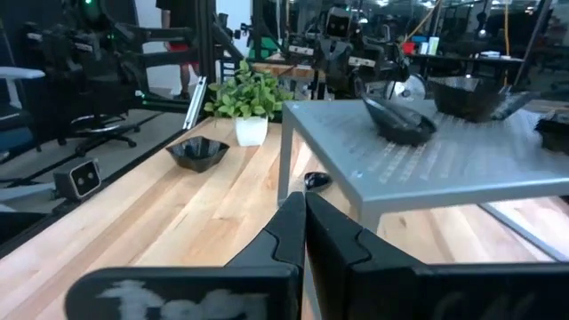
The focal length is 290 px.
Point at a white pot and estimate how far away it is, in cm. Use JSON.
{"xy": [251, 131], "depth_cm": 59.0}
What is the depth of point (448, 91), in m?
0.336
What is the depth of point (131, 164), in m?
0.518
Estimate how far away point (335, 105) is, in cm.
35.2
